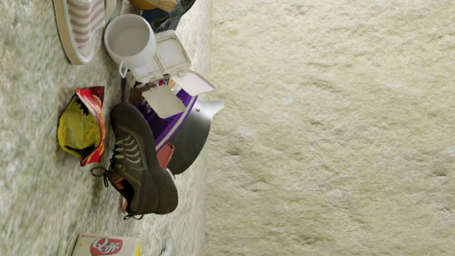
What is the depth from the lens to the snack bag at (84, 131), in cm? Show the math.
Opposite edges: (80, 88), (82, 166)
True size across the line of sight: about 13.0 cm
Apparent size = sqrt((82 - 80)^2 + (166 - 88)^2) = 78 px
Focal length: about 580 px
Depth = focal length * true size / apparent size = 580 * 13.0 / 78 = 96.7 cm
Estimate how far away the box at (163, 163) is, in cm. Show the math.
Opposite edges: (170, 144), (170, 212)
True size across the line of sight: about 15.2 cm
Apparent size = 212 - 144 = 68 px
Depth = focal length * true size / apparent size = 580 * 15.2 / 68 = 129.6 cm
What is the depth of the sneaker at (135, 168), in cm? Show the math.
Opposite edges: (115, 104), (164, 214)
True size across the line of sight: about 23.1 cm
Apparent size = sqrt((164 - 115)^2 + (214 - 104)^2) = 120 px
Depth = focal length * true size / apparent size = 580 * 23.1 / 120 = 111.7 cm
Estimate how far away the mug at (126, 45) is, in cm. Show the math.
Opposite edges: (117, 16), (144, 65)
True size across the line of sight: about 10.6 cm
Apparent size = sqrt((144 - 117)^2 + (65 - 16)^2) = 56 px
Depth = focal length * true size / apparent size = 580 * 10.6 / 56 = 109.8 cm
